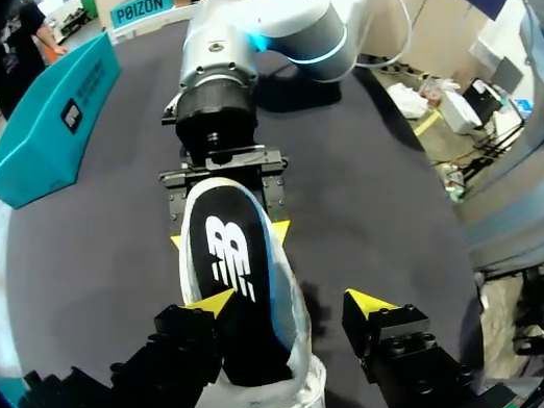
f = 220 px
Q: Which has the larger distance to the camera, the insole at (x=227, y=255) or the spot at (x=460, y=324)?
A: The spot at (x=460, y=324) is deeper.
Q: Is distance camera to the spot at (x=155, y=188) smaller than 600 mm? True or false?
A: True
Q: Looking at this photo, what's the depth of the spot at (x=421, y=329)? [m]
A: Close to 0.063 m.
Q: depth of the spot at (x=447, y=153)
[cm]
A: I'd say 137.6 cm.
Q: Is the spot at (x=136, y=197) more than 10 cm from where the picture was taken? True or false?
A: True
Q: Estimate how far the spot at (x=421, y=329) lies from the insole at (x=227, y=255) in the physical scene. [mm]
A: ~123 mm
